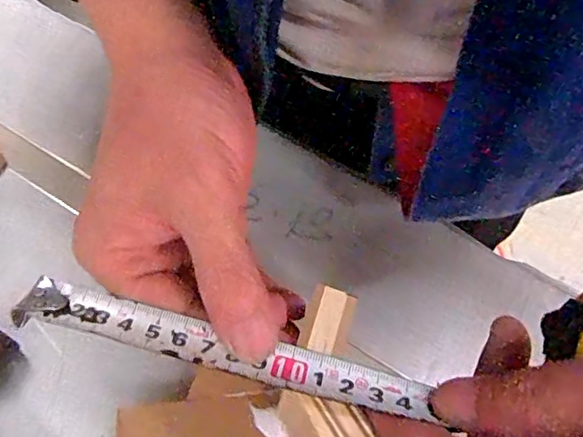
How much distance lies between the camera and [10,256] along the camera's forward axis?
11.93 inches

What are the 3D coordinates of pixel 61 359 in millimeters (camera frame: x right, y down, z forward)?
(-122, 74, 277)

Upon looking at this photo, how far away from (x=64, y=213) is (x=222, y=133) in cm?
17.9

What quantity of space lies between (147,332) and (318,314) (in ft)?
0.201

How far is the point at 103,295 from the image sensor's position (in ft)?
0.640

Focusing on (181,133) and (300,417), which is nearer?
(181,133)

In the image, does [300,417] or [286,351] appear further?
[300,417]

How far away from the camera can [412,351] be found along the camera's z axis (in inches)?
11.60

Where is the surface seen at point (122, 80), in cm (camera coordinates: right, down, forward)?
(-6.1, -5.0, 18.8)

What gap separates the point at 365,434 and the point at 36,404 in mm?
179

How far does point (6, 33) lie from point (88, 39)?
0.063 metres

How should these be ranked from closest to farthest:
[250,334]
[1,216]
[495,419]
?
[495,419] → [250,334] → [1,216]

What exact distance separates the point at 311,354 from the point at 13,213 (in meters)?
0.223

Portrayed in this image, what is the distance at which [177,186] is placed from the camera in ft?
0.580

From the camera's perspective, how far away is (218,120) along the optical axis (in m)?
0.184

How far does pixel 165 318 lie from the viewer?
19.2 centimetres

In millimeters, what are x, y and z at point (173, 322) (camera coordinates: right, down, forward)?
(-43, 37, 191)

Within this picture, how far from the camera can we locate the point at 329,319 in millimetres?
194

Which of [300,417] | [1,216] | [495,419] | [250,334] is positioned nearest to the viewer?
[495,419]

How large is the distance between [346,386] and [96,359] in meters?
0.155

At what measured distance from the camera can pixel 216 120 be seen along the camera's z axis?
0.601ft

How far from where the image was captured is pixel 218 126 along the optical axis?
0.183 meters
